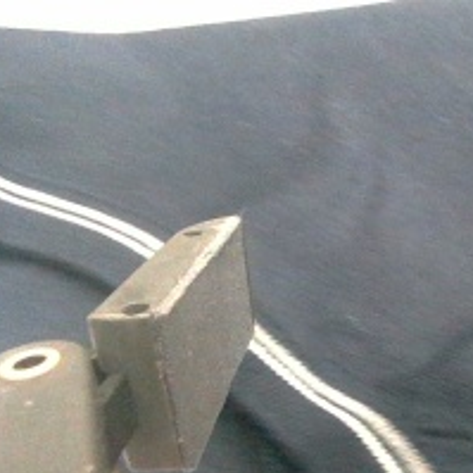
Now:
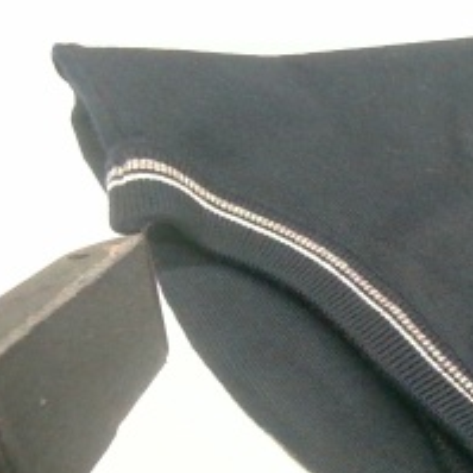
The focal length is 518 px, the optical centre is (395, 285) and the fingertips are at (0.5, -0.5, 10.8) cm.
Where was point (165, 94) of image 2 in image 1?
out of view
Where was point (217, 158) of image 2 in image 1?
[16, 140]
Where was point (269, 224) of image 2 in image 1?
[79, 210]
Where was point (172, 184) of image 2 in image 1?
out of view
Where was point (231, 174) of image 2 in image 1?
[34, 157]
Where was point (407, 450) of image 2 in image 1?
[223, 449]
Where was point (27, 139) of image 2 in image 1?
out of view
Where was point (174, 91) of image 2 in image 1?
out of view
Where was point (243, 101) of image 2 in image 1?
[60, 78]
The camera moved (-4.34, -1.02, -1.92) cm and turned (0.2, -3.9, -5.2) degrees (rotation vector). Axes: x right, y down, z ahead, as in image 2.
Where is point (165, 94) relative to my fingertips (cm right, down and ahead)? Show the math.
Same point in image 1: out of view, so can't triangulate
Depth by eye: about 21.2 cm
Right of the camera = (x - centre x) * depth / focal length = (165 - 395) * 21.2 / 518 = -9.4 cm
Down from the camera = (y - centre y) * depth / focal length = (94 - 285) * 21.2 / 518 = -7.8 cm
Offset = (right, down, depth) - fingertips = (-9.4, -7.8, 21.2) - (0.5, -0.5, 10.8) = (-9.9, -7.3, 10.4) cm
Between the fingers? no
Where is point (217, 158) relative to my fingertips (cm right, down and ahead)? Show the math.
Same point in image 1: (16, 140)
Lens distortion: small
Without the rotation = (16, 140) rotated by (-0.2, 3.9, 5.2) degrees = (82, 118)
Shift in x = 82 - 217 = -135 px
Pixels from centre = 82 - 395 = -313 px
Depth = (focal length * move right - pixels from centre * move ahead) / shift = (518 * (-4.34) - (-313) * (-1.92)) / (-135) = (-2248.12 - 600.96) / (-135) = -2849.08 / (-135) = 21.1 cm
Right of the camera = (x - centre x) * depth / focal length = (217 - 395) * 21.1 / 518 = -7.3 cm
Down from the camera = (y - centre y) * depth / focal length = (158 - 285) * 21.1 / 518 = -5.2 cm
Offset = (right, down, depth) - fingertips = (-7.3, -5.2, 21.1) - (0.5, -0.5, 10.8) = (-7.8, -4.7, 10.3) cm
Between the fingers? no
